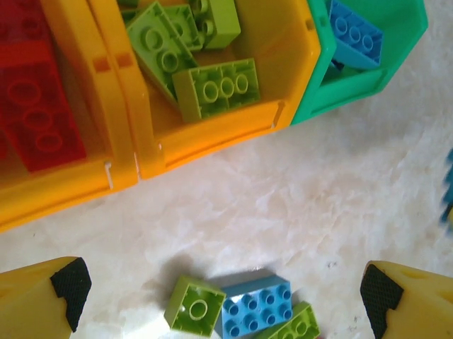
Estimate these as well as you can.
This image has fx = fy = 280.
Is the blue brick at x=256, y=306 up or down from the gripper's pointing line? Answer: down
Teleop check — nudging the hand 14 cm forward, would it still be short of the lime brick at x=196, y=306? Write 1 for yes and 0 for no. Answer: 0
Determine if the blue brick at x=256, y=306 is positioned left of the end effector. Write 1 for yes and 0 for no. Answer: 0
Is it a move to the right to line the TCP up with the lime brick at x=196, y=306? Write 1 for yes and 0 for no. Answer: 0
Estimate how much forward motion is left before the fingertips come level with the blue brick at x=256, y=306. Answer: 3.0 in
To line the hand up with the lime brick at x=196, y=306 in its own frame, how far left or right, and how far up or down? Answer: 0.8 in to the left, 3.9 in down
